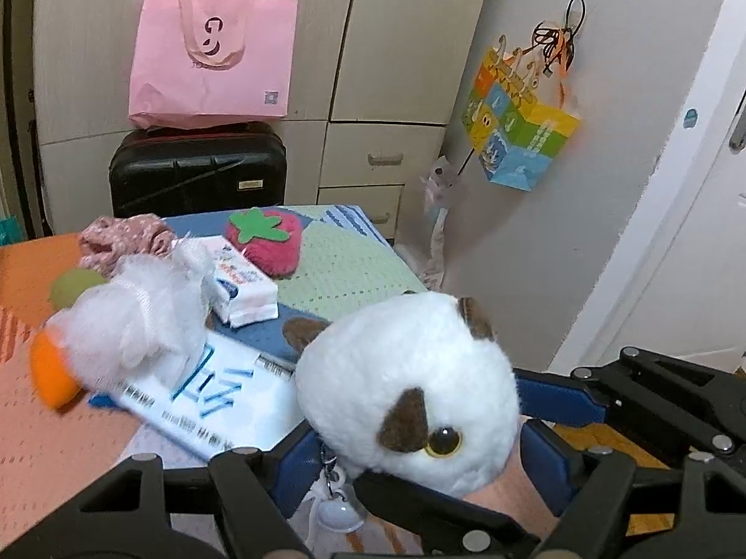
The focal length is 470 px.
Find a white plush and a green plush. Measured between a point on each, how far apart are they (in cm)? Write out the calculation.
White plush: at (408, 341), depth ≈ 14.1 cm
Green plush: at (69, 284), depth ≈ 22.6 cm
Gap in the image plane ≈ 21.3 cm
Depth gap = 22.6 - 14.1 = 8.5 cm
Distance = sqrt(gap in the image plane^2 + depth gap^2) = sqrt(21.3^2 + 8.5^2) = 22.9 cm
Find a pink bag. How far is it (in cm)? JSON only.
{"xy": [211, 58], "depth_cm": 70.6}
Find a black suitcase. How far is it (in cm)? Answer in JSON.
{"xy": [166, 172], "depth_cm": 72.4}
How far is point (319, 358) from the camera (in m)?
0.15
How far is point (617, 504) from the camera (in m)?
0.08
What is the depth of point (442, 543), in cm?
11.4
